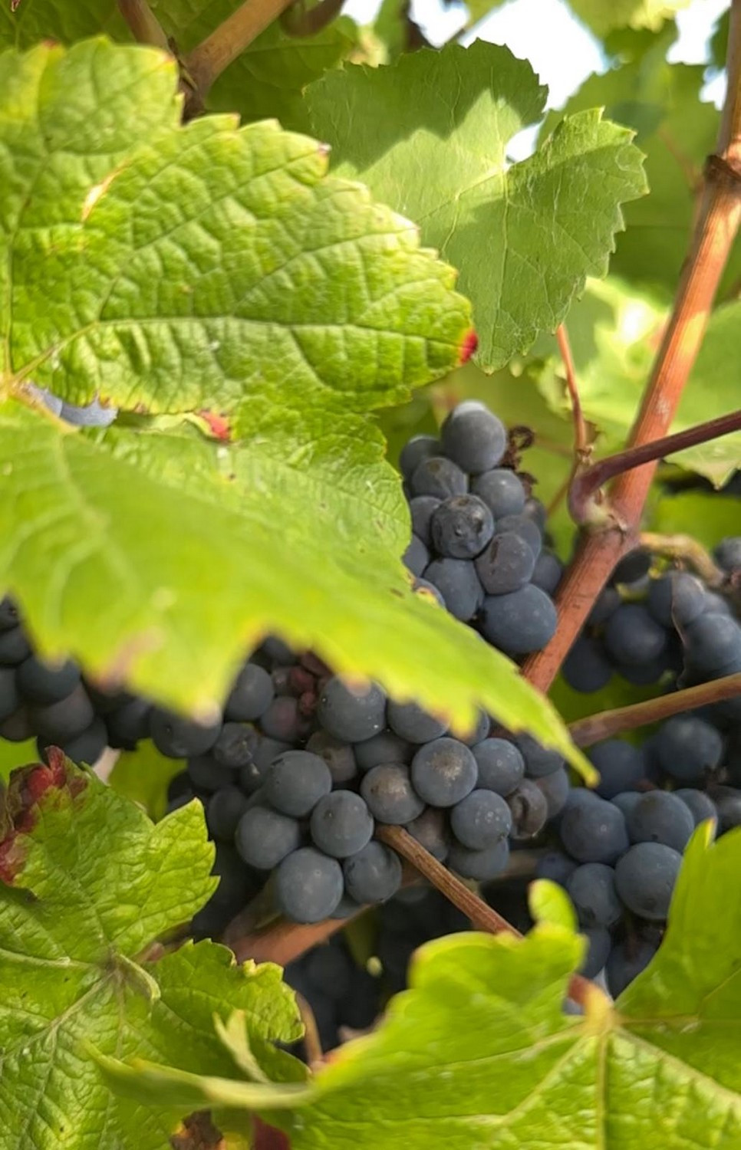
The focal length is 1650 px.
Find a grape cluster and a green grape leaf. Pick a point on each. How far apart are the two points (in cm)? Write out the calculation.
Grape cluster: pixel (480, 531), depth ~ 35.1 cm
Green grape leaf: pixel (474, 184), depth ~ 36.9 cm
Difference in the image plane ~ 7.8 cm
Depth difference = 36.9 - 35.1 = 1.8 cm
Distance = sqrt(difference in the image plane**2 + depth difference**2) = sqrt(7.8**2 + 1.8**2) = 8.0 cm
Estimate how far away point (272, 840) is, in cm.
33.5
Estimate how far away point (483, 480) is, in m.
0.365
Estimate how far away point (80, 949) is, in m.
0.325
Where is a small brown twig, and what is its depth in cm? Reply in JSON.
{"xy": [464, 896], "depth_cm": 32.6}
